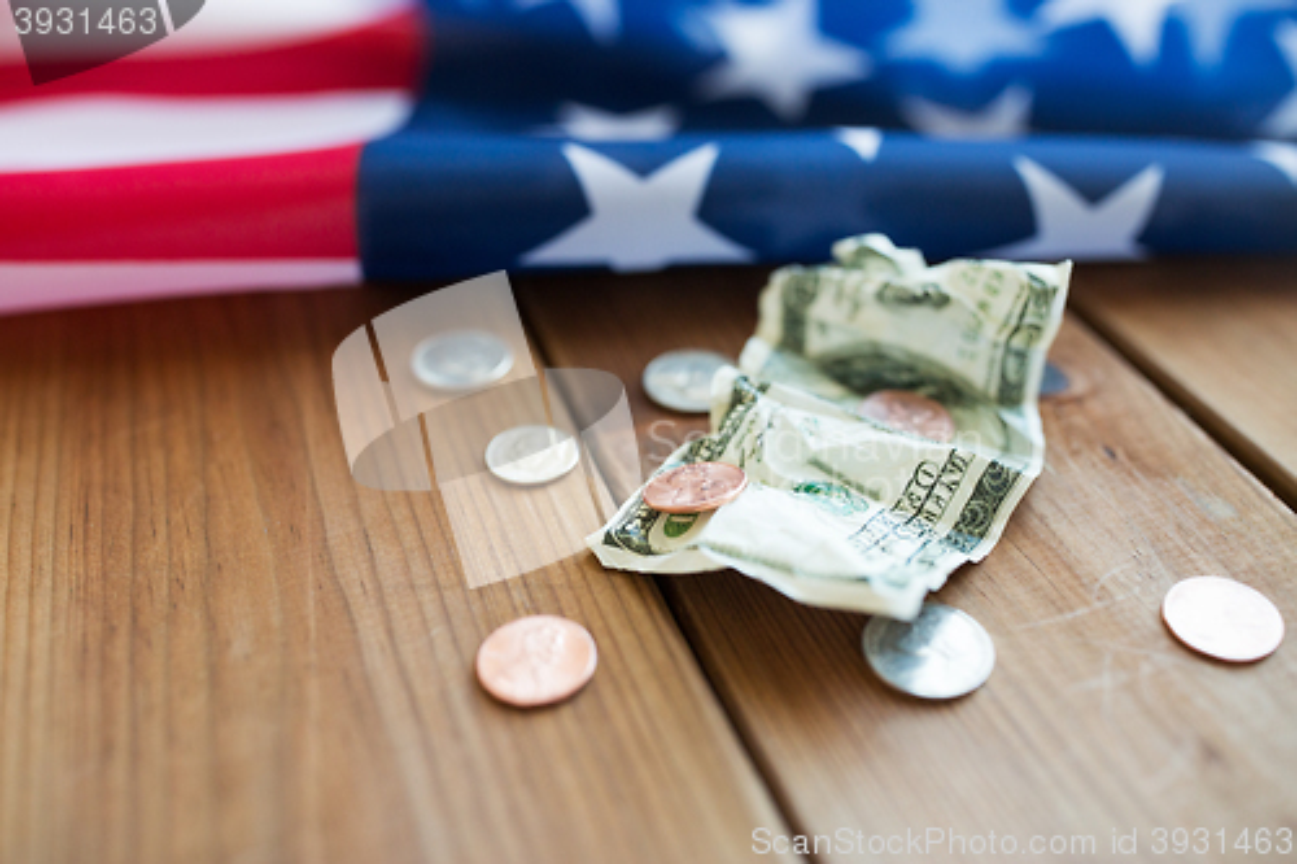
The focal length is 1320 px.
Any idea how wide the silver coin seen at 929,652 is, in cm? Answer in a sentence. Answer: Side to side, the width of the silver coin seen at 929,652 is about 2.1cm.
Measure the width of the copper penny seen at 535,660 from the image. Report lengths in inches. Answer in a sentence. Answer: For the copper penny seen at 535,660, the width is 0.8in.
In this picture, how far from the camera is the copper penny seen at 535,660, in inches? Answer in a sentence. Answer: The copper penny seen at 535,660 appears at a camera distance of 8.4in.
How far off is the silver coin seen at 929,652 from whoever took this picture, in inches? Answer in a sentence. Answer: The silver coin seen at 929,652 is at a depth of 8.4in.
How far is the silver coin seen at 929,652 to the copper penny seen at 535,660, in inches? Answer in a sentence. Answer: The real-world distance between the silver coin seen at 929,652 and the copper penny seen at 535,660 is approximately 2.5in.
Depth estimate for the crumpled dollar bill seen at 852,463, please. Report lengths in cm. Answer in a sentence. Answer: From where the picture was taken, the crumpled dollar bill seen at 852,463 is about 24.2cm away.
